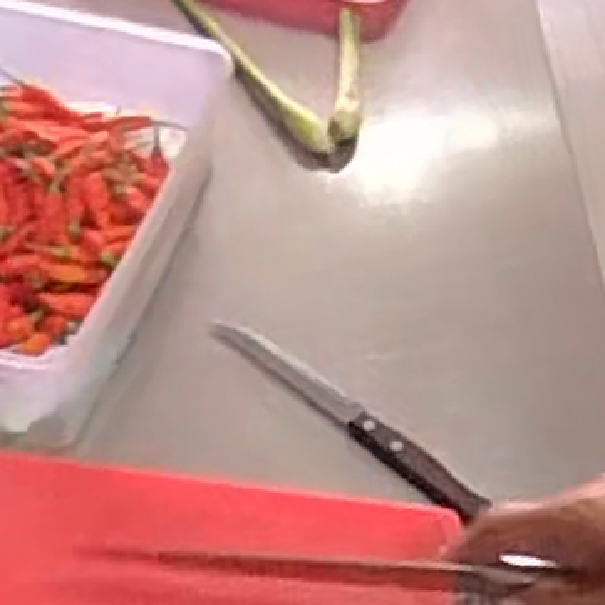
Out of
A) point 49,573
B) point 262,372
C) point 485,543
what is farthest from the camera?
point 262,372

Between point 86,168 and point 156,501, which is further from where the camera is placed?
point 86,168

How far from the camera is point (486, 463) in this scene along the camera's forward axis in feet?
2.27

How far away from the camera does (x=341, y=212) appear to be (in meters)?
0.83

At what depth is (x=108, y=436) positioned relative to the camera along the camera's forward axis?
66.6 cm

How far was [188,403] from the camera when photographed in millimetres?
689

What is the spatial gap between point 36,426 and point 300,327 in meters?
0.17

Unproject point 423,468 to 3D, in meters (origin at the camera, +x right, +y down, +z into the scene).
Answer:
(0.064, 0.088, 0.659)

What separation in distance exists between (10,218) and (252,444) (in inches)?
7.47

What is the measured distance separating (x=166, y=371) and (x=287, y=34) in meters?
0.36

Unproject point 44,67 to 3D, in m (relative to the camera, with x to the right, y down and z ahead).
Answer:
(-0.168, -0.153, 0.829)

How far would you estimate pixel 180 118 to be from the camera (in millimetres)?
836

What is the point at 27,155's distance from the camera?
752mm

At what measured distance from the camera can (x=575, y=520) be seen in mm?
498

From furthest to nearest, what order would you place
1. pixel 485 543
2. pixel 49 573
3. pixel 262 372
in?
pixel 262 372
pixel 49 573
pixel 485 543

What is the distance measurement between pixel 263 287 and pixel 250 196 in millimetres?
64

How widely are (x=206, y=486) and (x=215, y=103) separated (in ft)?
0.95

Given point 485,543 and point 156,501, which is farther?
point 156,501

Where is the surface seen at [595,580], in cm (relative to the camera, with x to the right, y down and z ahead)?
(11.6, 11.0, 48.9)

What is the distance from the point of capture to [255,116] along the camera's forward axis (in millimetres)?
823

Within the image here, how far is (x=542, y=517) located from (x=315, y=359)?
0.782 feet

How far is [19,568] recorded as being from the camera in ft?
1.89
